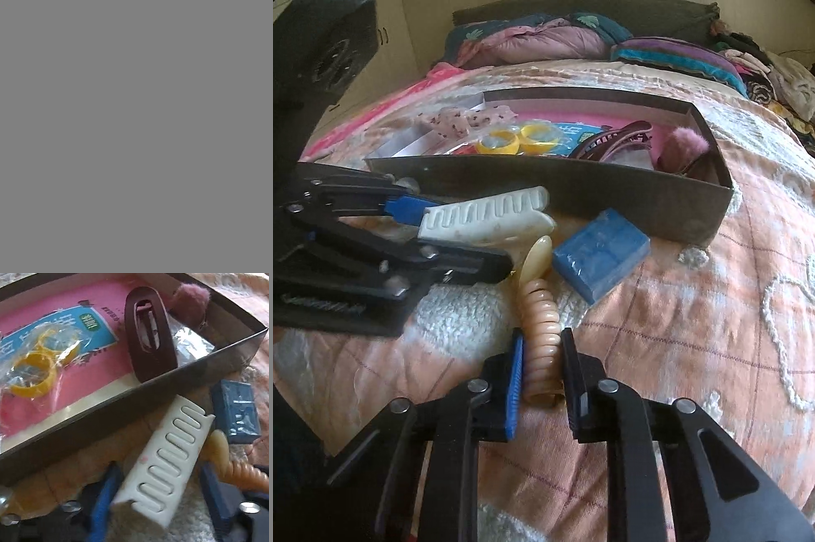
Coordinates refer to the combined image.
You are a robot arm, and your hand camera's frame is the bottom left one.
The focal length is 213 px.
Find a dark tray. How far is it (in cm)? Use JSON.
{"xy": [104, 420], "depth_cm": 10.7}
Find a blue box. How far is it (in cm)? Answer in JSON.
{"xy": [238, 411], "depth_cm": 13.0}
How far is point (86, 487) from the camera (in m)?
0.090
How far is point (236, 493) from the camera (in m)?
0.089
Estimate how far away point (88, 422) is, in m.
0.097
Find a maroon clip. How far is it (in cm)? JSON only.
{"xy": [149, 337], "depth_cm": 14.6}
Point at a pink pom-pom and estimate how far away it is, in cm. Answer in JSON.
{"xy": [189, 302], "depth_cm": 16.9}
